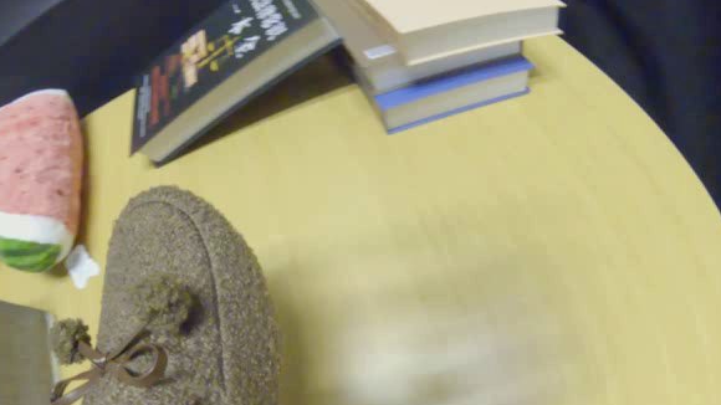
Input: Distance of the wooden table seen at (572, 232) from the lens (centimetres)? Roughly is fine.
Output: 31cm
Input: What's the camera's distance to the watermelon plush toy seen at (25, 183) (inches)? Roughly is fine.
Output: 12in
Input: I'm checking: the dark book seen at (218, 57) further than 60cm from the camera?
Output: no
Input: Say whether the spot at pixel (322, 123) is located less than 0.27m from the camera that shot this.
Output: no
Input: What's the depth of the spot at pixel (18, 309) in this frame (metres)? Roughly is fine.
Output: 0.28m
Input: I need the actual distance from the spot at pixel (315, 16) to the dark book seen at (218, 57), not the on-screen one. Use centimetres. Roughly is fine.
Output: 12cm
